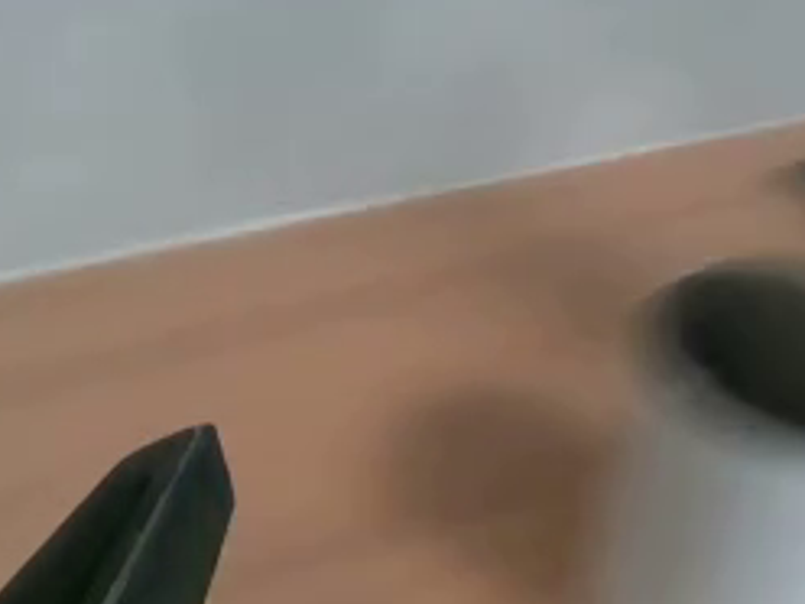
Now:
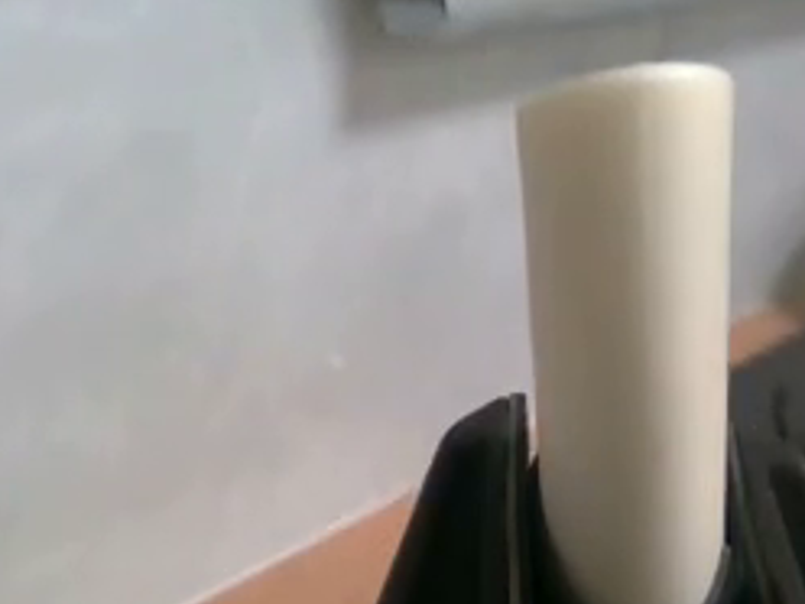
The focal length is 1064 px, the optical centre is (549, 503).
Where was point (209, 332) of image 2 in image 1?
out of view
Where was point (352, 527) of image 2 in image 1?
[668, 157]
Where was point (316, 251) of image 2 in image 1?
out of view
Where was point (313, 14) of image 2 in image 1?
out of view
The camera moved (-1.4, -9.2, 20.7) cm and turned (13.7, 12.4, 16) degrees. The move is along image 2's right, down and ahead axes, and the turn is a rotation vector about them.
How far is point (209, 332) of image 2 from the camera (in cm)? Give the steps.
In image 1: out of view, so can't triangulate
Depth by eye ≈ 70.6 cm
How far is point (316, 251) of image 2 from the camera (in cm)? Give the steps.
In image 1: out of view, so can't triangulate
Depth by eye ≈ 74.8 cm
